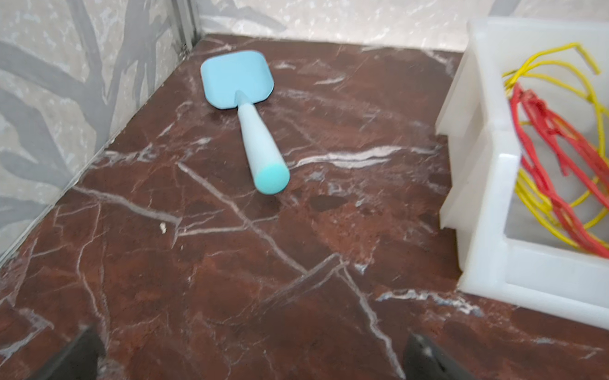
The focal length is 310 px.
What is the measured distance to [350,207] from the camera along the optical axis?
0.236 m

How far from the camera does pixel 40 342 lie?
0.162m

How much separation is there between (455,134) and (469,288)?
12.9 centimetres

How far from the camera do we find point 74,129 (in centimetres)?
29.3

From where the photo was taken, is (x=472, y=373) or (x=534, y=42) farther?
(x=534, y=42)

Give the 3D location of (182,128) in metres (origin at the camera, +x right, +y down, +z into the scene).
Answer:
(-0.119, -0.056, 0.284)

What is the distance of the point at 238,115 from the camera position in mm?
281

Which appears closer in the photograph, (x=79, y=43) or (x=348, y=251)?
(x=348, y=251)

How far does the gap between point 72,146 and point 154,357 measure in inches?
9.74

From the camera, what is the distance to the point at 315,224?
22.5cm

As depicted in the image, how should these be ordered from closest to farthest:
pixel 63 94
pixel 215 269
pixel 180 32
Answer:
pixel 215 269 → pixel 63 94 → pixel 180 32

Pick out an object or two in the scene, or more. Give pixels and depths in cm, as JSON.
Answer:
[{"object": "red-brown marbled tabletop", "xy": [240, 257], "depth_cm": 20.5}, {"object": "white open plastic bin", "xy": [576, 286], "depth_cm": 16.7}]

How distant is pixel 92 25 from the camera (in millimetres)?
292

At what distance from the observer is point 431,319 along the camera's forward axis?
0.191 metres

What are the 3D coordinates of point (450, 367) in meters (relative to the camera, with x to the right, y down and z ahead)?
(0.034, 0.040, 0.085)

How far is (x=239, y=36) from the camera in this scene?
0.402m

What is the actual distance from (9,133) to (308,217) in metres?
0.267
